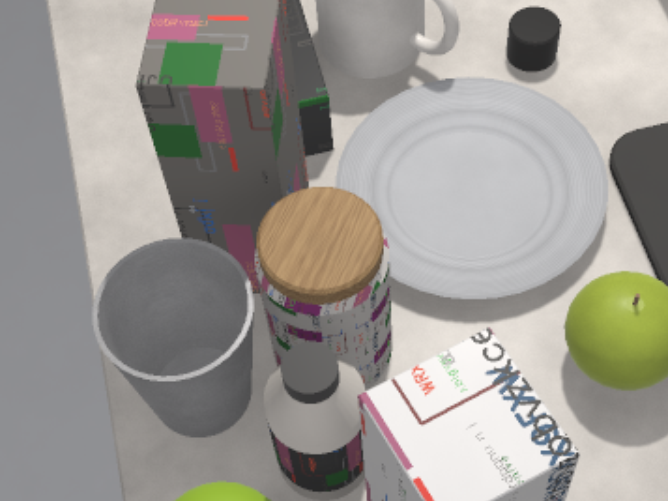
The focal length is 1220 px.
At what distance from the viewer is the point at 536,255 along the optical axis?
78.6 cm

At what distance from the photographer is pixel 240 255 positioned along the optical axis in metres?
0.754

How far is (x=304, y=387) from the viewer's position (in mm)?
623

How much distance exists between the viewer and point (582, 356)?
0.716m

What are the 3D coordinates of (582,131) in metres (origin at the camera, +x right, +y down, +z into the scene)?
(0.166, -0.079, 0.828)

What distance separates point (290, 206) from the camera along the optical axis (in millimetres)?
668

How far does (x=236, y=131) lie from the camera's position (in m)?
0.643

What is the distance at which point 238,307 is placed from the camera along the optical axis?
709 mm

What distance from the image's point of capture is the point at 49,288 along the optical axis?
1655 millimetres

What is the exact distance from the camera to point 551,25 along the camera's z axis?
858 millimetres

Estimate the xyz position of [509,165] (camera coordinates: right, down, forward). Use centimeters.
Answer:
(11.8, -5.7, 83.2)
